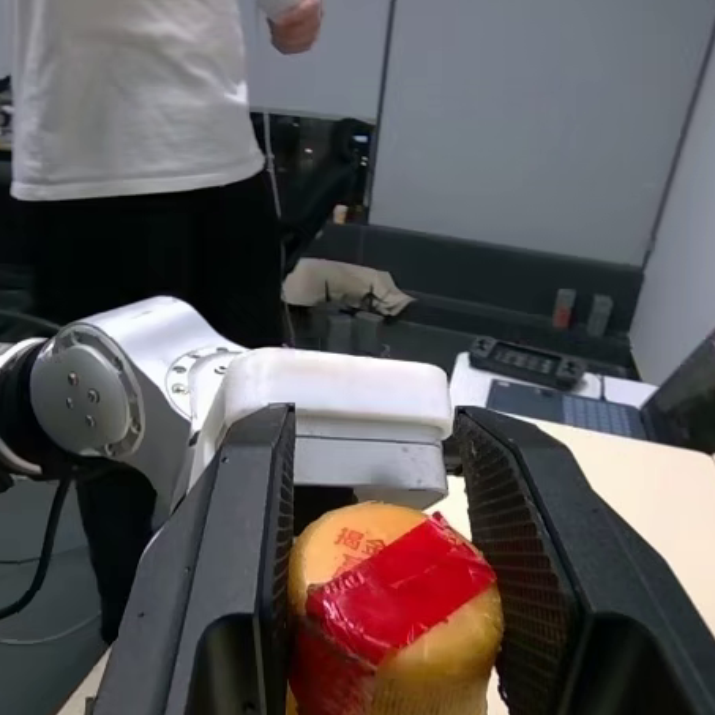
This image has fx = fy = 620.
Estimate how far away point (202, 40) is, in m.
0.79
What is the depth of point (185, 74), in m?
0.79
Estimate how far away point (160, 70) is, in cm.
78.0
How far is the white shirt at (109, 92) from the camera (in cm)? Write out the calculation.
Real size ~ 29.7 cm
Opposite edges: (14, 92), (247, 92)
Size in the image = 247 - 14 = 233 px
Distance from the camera = focal length * real size / size in the image = 620 * 29.7 / 233 = 79.0 cm
